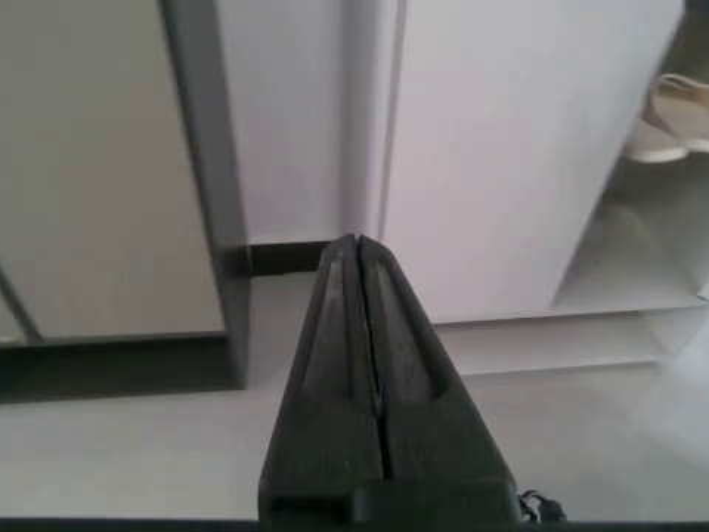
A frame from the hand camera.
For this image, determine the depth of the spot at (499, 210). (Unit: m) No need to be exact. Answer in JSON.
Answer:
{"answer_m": 0.49}
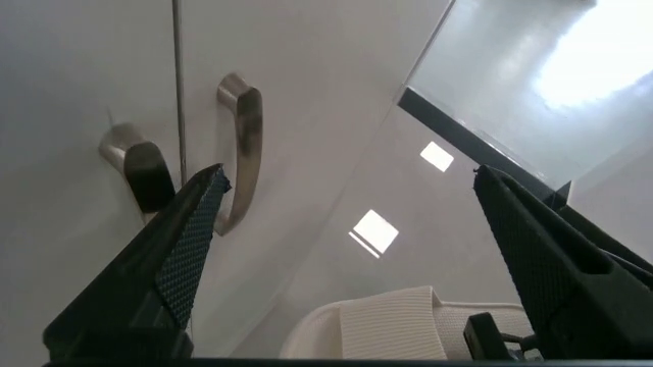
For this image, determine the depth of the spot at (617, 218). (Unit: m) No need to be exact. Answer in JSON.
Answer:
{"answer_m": 1.06}
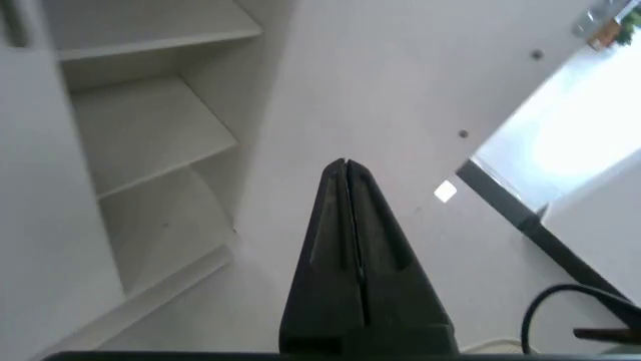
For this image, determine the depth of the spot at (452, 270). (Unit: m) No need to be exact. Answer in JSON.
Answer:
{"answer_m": 0.98}
